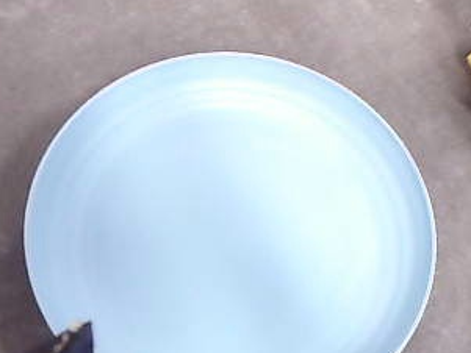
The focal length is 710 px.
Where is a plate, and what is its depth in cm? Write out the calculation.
Location: (230, 238)
Edge pixels: (24, 241), (435, 241)
Apparent size = 435 - 24 = 411 px
True size ~ 20.1 cm
Depth = focal length * true size / apparent size = 710 * 20.1 / 411 = 34.7 cm
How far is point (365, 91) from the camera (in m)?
0.430
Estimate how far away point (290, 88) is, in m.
0.400
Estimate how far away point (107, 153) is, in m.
0.373
